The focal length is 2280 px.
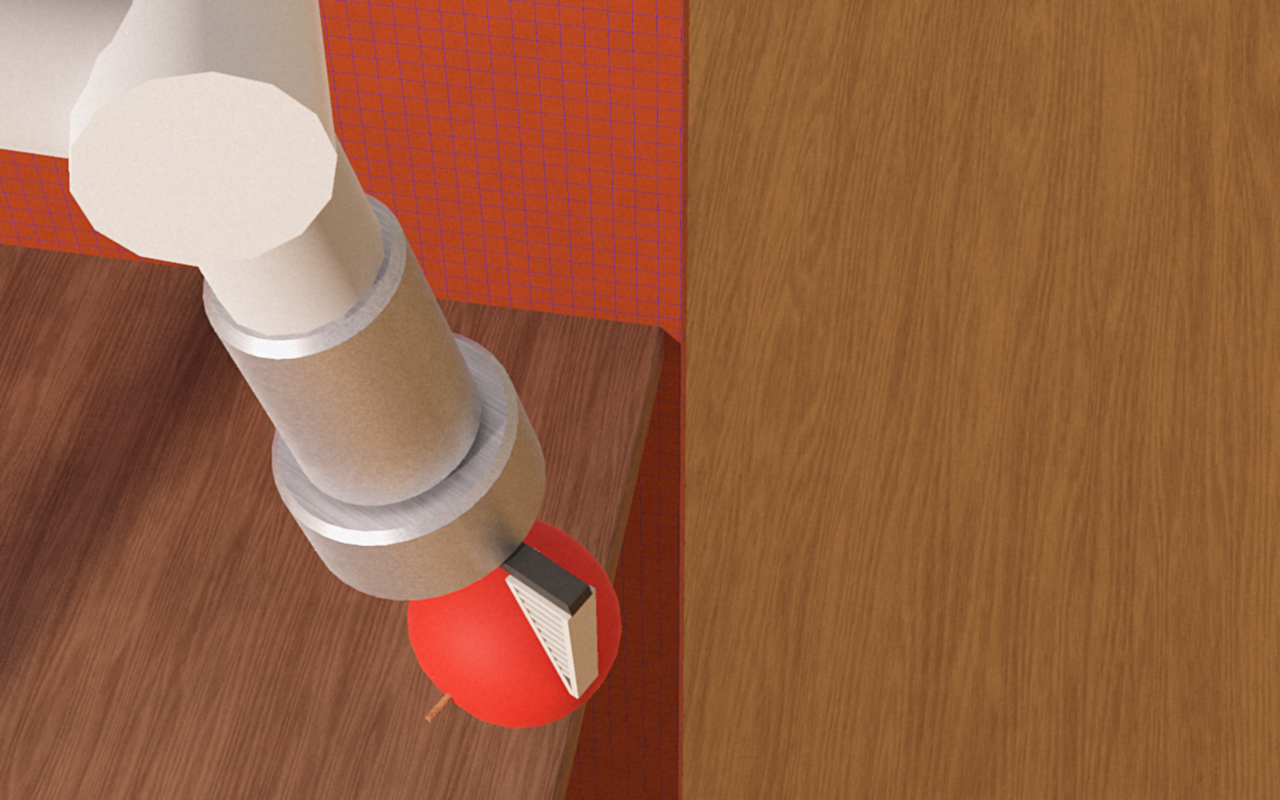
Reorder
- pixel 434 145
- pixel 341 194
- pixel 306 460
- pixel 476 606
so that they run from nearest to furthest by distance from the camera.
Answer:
pixel 341 194, pixel 306 460, pixel 476 606, pixel 434 145

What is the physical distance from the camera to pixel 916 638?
6.496 feet

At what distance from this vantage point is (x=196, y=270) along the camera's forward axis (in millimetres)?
1327

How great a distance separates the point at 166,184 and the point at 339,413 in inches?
4.00

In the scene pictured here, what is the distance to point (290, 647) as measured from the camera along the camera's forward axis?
115.8cm

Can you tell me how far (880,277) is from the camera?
2.254 metres

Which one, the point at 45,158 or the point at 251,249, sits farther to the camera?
the point at 45,158

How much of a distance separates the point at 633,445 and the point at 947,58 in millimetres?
1325

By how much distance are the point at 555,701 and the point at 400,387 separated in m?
0.167

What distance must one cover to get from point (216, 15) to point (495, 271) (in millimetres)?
802

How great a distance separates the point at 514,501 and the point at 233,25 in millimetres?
189

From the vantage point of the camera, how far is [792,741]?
1915 millimetres

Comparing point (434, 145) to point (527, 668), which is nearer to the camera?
point (527, 668)

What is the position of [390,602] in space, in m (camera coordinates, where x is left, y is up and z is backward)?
(0.128, -0.104, -1.175)

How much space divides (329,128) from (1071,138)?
196.6cm

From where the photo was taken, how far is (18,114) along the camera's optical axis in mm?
483

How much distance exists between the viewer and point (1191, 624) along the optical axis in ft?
6.518

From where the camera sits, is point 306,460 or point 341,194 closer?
point 341,194

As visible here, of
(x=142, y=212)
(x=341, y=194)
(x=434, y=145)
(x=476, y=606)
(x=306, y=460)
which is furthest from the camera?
(x=434, y=145)

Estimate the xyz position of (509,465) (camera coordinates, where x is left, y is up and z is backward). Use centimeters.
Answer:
(3.5, -1.8, -62.1)

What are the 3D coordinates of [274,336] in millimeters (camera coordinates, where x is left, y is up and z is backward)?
(89, 15, -556)

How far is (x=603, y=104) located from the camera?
1.172 meters

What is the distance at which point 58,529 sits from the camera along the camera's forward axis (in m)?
1.207
